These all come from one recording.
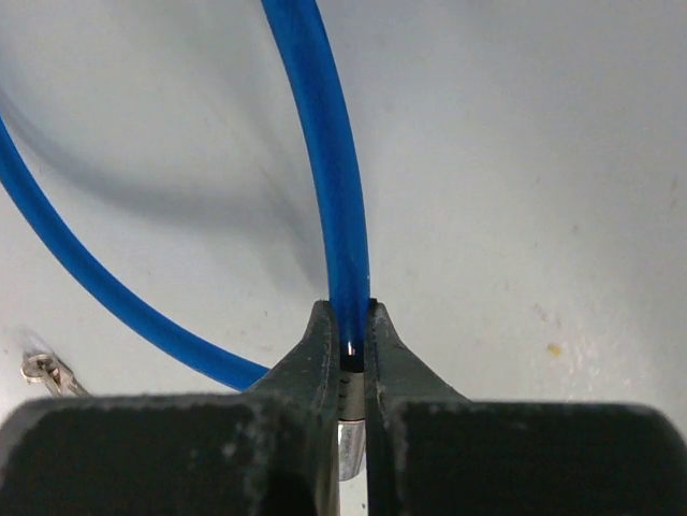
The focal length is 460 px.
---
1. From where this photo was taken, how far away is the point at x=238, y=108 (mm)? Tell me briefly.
About 172 mm.
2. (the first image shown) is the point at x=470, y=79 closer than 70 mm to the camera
no
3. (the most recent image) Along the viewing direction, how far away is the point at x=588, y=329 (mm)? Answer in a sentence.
The camera is 171 mm from the point at x=588, y=329.
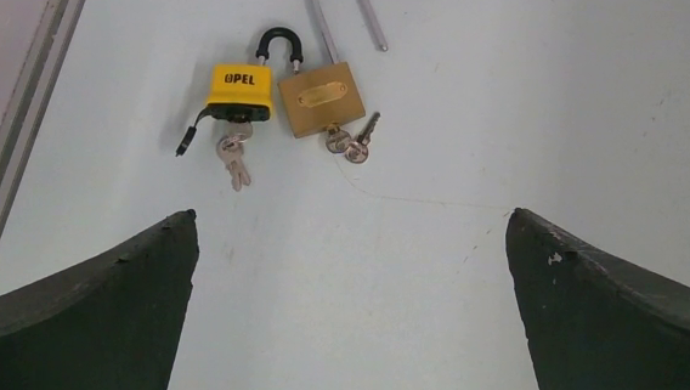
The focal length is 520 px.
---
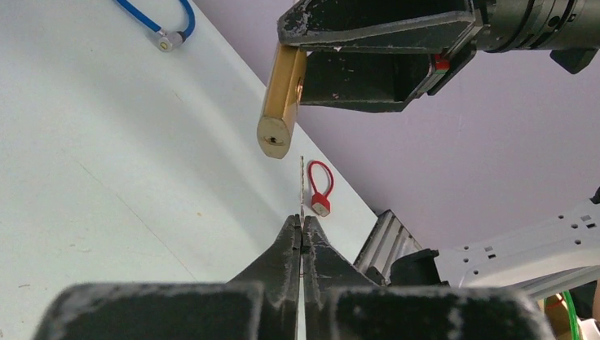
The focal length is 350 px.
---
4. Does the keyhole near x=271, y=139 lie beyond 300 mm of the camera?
no
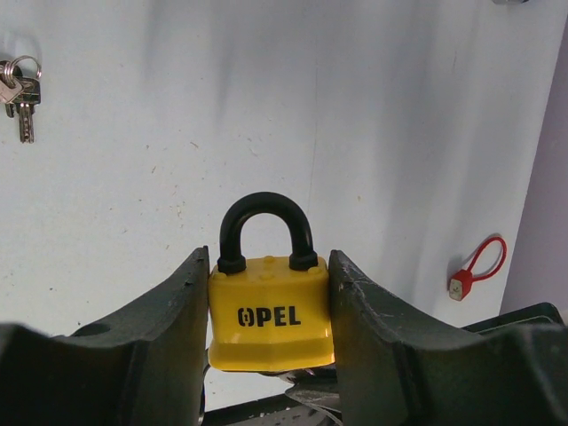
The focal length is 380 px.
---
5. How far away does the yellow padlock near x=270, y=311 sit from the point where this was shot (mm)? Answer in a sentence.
That's 131 mm.
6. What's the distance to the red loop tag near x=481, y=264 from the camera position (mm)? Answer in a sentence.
It's about 569 mm away.
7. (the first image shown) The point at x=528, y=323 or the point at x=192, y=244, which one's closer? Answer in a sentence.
The point at x=528, y=323 is closest.
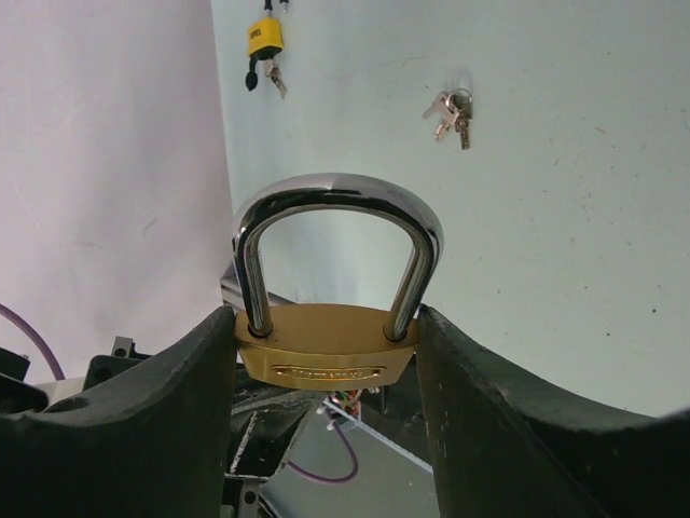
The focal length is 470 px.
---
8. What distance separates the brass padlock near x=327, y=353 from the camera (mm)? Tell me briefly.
Estimated at 141 mm.
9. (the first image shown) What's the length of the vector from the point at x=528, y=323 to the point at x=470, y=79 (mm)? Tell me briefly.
94 mm or so.
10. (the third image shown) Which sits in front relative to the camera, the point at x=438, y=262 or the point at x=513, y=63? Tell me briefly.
The point at x=438, y=262, it seems.
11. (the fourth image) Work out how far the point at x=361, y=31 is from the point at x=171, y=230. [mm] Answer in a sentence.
It's about 259 mm.
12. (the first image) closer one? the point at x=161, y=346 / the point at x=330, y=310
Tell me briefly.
Closer: the point at x=330, y=310
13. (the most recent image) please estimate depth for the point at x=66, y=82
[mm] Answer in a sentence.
It's about 621 mm away.
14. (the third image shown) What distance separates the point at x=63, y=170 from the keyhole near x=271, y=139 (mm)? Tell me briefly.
297 mm
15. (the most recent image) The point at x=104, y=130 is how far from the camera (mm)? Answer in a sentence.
I'd say 666 mm.
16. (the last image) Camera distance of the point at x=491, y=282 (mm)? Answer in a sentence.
That's 433 mm.
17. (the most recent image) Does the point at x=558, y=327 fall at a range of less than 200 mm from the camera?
no
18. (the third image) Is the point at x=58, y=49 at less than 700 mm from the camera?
yes
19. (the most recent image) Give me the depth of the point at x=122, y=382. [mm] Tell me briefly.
Approximately 85 mm.
